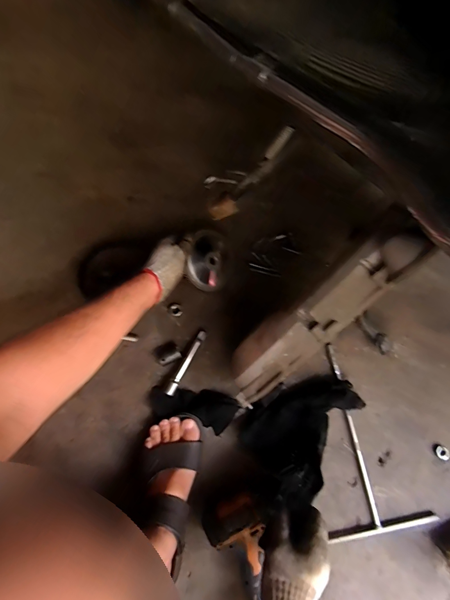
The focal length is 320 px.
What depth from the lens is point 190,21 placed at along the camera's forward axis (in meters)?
0.38

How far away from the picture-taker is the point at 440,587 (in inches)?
20.81

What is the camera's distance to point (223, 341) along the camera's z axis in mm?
625

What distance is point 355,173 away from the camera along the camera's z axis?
1.936 feet

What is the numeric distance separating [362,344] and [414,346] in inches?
3.68

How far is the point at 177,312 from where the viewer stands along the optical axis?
610 mm

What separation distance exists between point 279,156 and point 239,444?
0.47m

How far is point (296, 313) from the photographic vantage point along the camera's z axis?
1.344 feet

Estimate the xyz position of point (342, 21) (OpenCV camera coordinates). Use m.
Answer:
(0.120, -0.286, 0.331)

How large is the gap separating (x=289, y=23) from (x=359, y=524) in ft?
2.33

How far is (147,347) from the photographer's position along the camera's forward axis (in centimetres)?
60.4

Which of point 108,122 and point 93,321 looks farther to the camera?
point 108,122

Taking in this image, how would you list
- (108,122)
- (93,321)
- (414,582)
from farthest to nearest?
(108,122) → (414,582) → (93,321)

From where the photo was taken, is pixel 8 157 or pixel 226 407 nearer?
pixel 226 407

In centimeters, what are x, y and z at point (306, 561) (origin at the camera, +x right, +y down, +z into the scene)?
(9.6, 30.6, 37.7)

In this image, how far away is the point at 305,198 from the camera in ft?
2.06

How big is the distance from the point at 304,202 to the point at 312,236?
67 mm

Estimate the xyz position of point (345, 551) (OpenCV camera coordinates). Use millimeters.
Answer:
(199, 413, 531)

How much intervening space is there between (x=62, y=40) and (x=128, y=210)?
21.12 inches

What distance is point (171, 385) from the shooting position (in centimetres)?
57.0

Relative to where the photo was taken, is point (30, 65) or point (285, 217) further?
point (30, 65)

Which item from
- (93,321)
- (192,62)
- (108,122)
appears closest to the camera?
(93,321)

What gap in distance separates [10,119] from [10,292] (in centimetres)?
44.5
